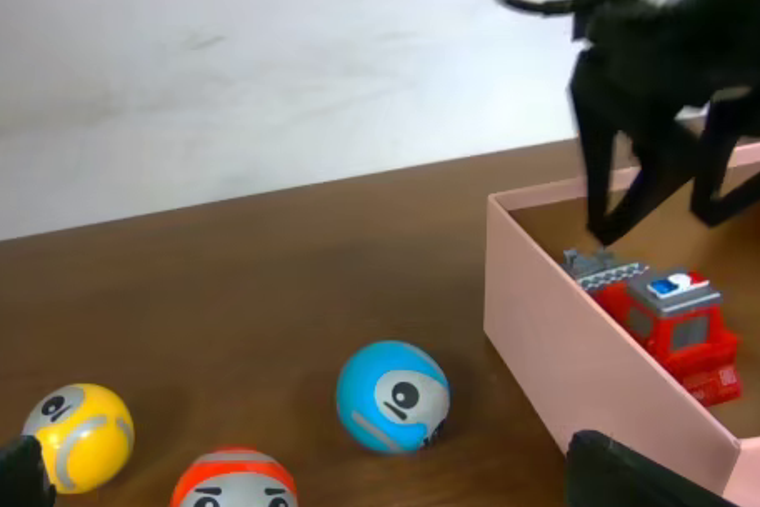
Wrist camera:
Q1. Starting at the yellow ball at (79, 422) and applying the offset to the blue ball at (394, 392) twice, on which side of the blue ball at (394, 392) do you land, right or left?
A1. right

Q2. Which way would a fan aimed from the yellow ball at (79, 422) at the blue ball at (394, 392) push the air, right or left as seen by the camera?
A2. right

Q3. After flipping this image so left swaps with right, is the box at (755, 447) on the left or right?
A3. left

Q4. If the image were rotated 180 degrees, which side would the box at (755, 447) be on, left or right?
A4. left

